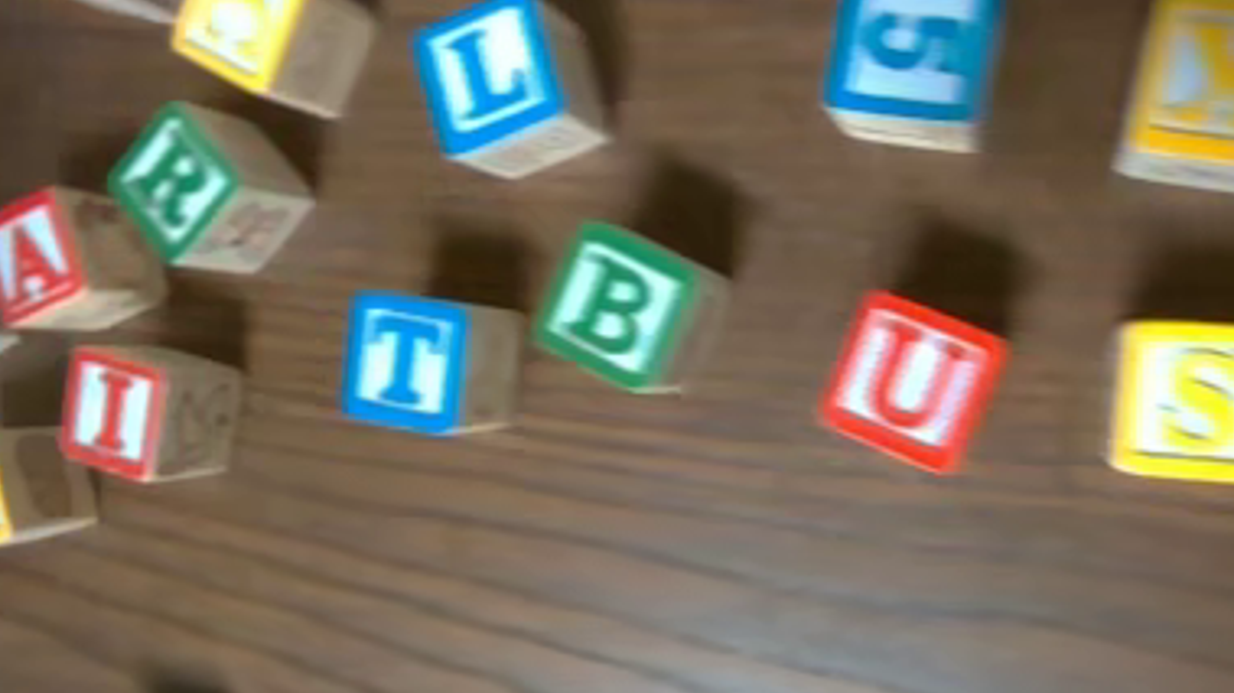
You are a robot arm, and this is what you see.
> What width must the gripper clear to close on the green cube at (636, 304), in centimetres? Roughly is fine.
Around 4cm.
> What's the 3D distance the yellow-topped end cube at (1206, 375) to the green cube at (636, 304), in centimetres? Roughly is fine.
Around 12cm.
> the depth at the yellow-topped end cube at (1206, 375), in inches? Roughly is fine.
Around 8in.
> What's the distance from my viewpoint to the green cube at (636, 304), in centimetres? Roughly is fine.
Around 23cm.
